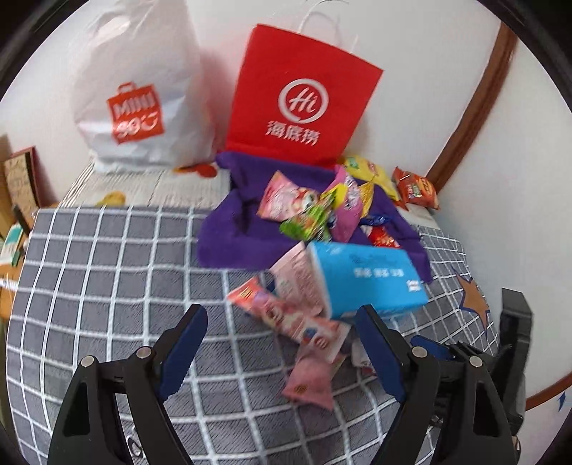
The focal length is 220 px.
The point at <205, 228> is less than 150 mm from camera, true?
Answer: No
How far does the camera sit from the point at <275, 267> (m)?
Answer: Around 0.253 m.
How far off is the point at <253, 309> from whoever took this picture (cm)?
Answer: Somewhere near 20.8 cm.
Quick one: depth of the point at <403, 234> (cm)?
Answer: Depth: 37.1 cm.
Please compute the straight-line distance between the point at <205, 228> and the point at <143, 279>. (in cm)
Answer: Roughly 8.9 cm in a straight line.
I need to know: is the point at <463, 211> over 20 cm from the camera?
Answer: Yes
